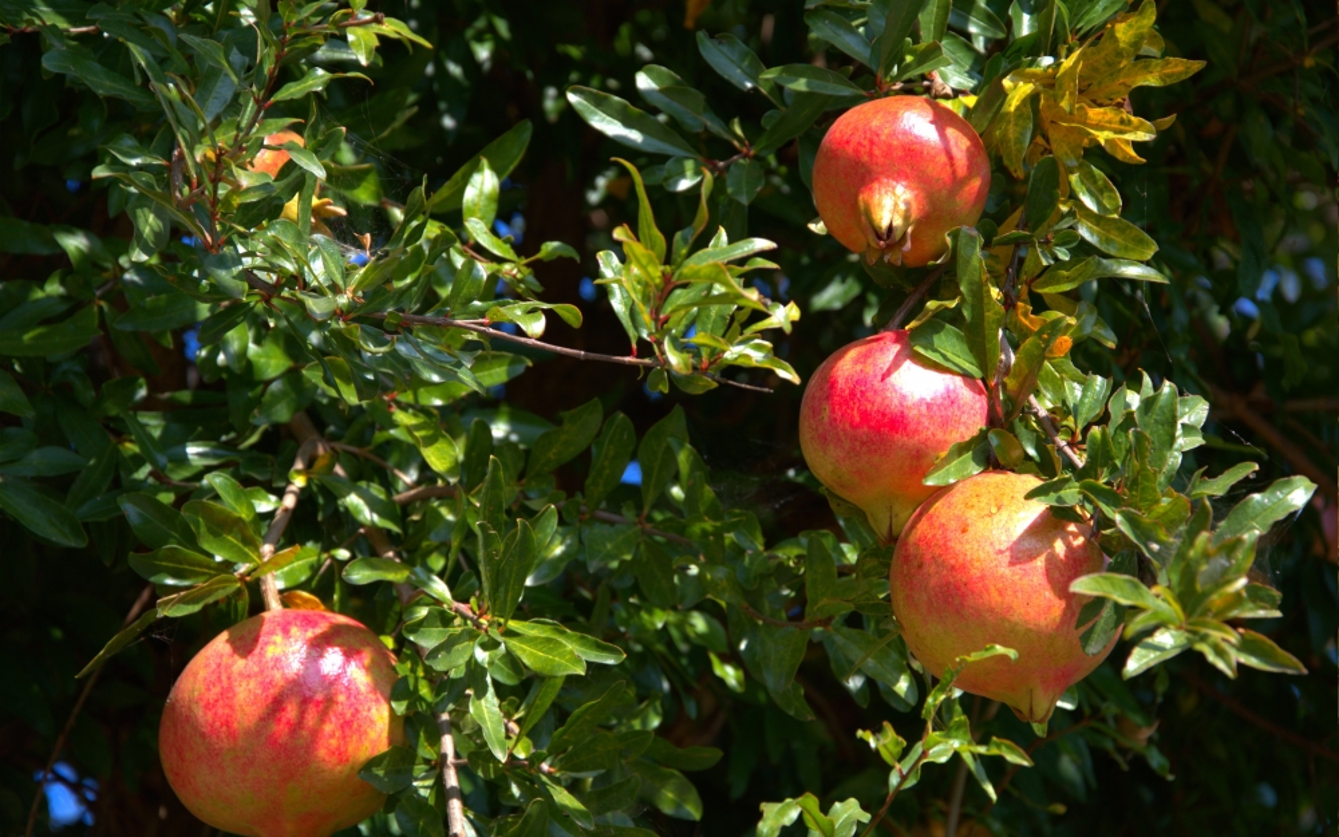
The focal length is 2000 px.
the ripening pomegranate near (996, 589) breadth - 0.09 meters
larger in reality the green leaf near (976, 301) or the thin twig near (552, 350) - the thin twig
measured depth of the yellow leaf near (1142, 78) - 0.79 meters
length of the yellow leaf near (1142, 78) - 0.05 meters
